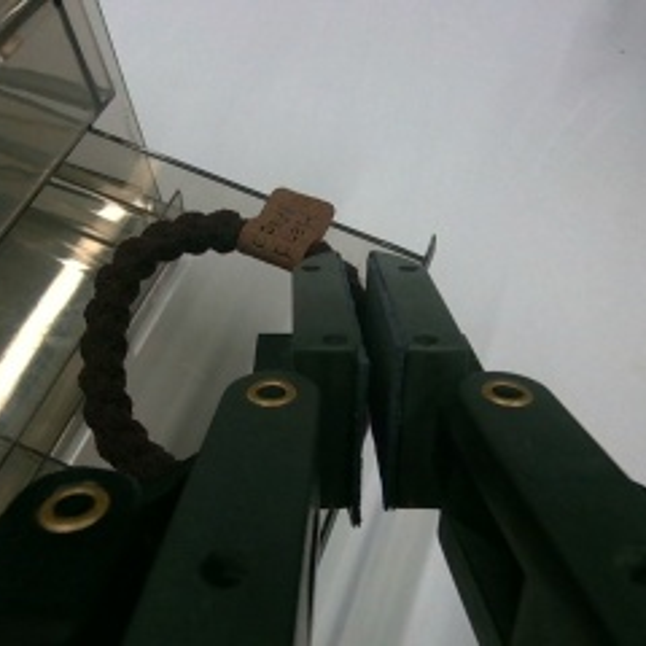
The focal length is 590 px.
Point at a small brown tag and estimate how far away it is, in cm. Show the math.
Location: (281, 232)
Edges: (272, 261), (299, 193)
Size in the image = √((299 − 272)² + (261 − 193)²) = 73 px
Actual size ≈ 1.3 cm
Distance from the camera = focal length × actual size ÷ size in the image = 590 × 1.3 ÷ 73 = 10.5 cm
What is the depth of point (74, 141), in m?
0.132
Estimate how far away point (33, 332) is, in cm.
14.3
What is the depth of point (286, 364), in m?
0.090
